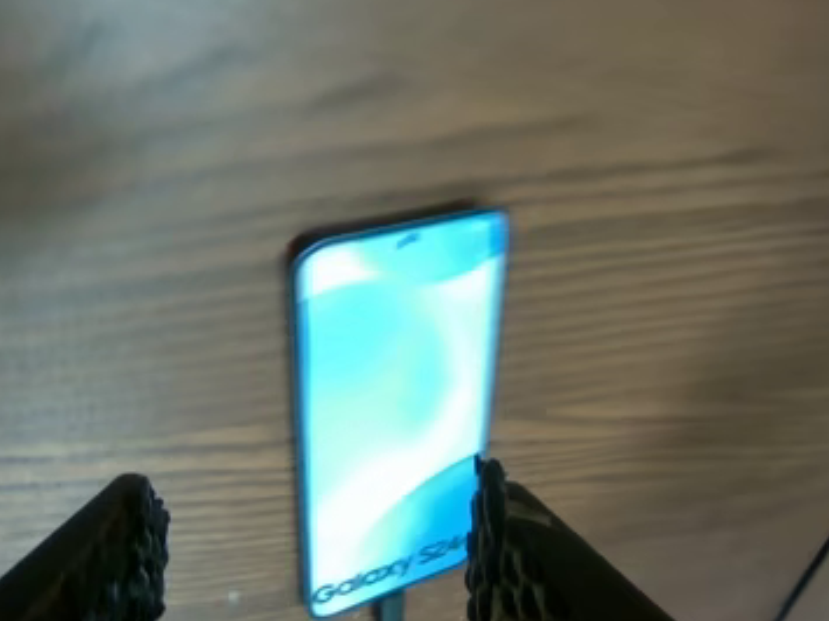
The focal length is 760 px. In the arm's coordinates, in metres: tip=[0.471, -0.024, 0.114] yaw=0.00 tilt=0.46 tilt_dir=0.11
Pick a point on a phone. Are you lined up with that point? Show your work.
Phone: at (398, 285)
Going straight down, the gripper lands at: (110, 197)
Gap right in the picture ≈ 0.084 m
Gap up in the picture ≈ -0.039 m
Picture right, in the arm's axes = (cos(yaw), sin(yaw)) = (cos(0.00), sin(0.00)) = (1.000, 0.000)
Picture up, in the arm's axes = (-sin(yaw), cos(yaw)) = (0.000, 1.000)
Move = gap right · picture right + gap up · picture up = 0.084 · (1.000, 0.000) + (-0.039) · (0.000, 1.000) = (0.084, -0.039) m
New position = tip + move = (0.471, -0.024) + (0.084, -0.039) = (0.555, -0.063) m
Length of the move = √(0.084² + (-0.039)²) = 0.093 m
Lined up (within 0.02 m)? 0.093 ≥ 0.02, so no
